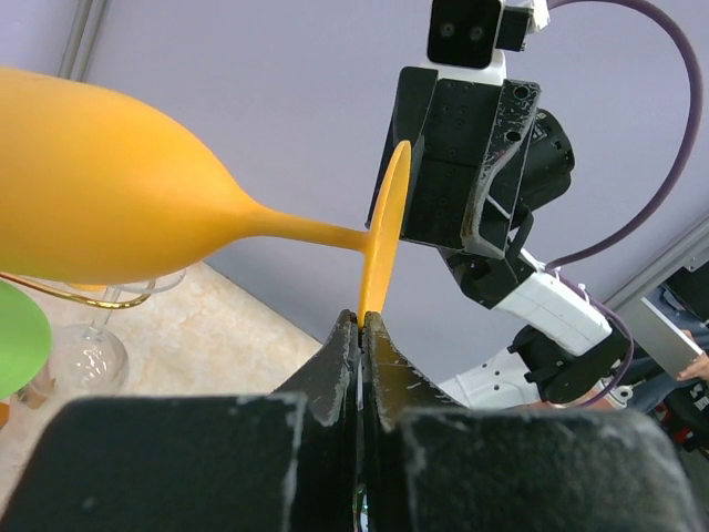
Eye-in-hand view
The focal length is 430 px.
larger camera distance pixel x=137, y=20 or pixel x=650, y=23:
pixel x=137, y=20
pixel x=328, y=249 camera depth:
33 inches
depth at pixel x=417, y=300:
33 inches
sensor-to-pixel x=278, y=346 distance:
31 inches
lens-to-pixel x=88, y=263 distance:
6 inches
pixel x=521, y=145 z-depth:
10 inches
